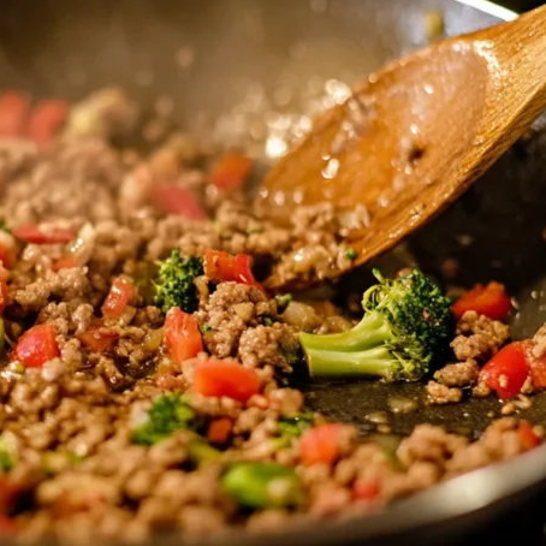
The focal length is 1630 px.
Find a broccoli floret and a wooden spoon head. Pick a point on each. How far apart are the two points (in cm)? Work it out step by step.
Broccoli floret: pixel (389, 333), depth ≈ 37.3 cm
Wooden spoon head: pixel (398, 142), depth ≈ 39.5 cm
Difference in the image plane ≈ 4.6 cm
Depth difference = 39.5 − 37.3 = 2.2 cm
Total distance = √(difference in the image plane² + depth difference²) = √(4.6² + 2.2²) = 5.1 cm
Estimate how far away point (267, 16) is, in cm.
44.8
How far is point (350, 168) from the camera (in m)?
0.406
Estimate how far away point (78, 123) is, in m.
0.450
